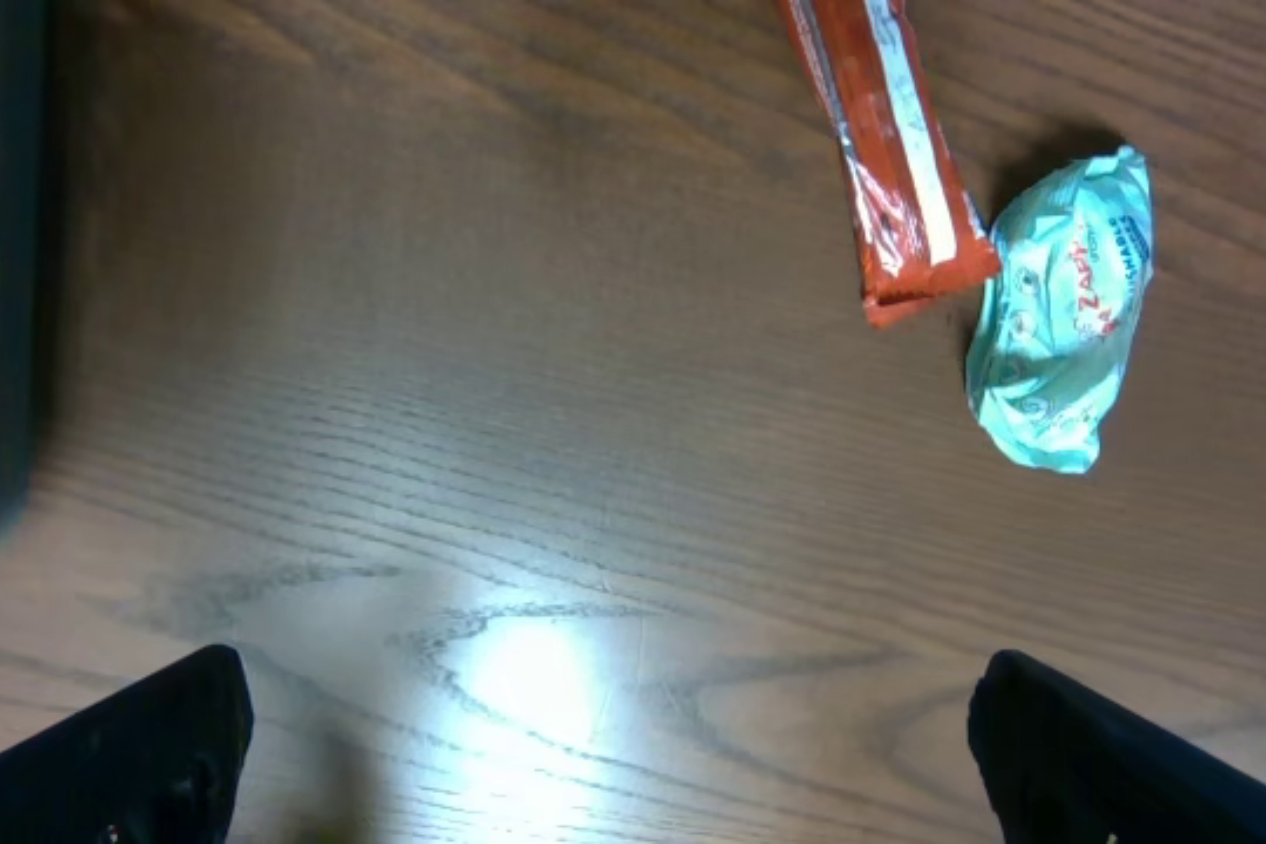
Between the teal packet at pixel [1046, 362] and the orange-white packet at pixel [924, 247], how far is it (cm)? 6.6 cm.
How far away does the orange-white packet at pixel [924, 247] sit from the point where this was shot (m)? 0.273 m.
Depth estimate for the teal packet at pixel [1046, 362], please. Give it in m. 0.284 m.
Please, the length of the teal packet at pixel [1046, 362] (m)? 0.117 m.
